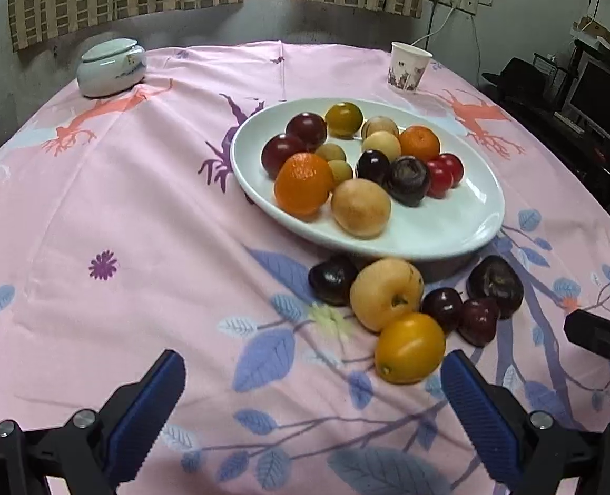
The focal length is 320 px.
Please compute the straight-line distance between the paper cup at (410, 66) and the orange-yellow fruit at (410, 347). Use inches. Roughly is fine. 19 inches
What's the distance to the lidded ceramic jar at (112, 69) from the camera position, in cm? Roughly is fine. 41 centimetres
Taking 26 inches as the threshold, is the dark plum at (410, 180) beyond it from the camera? no
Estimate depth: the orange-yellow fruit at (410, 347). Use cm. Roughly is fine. 16 centimetres
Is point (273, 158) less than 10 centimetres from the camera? no
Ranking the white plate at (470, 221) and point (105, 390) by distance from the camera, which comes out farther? the white plate at (470, 221)
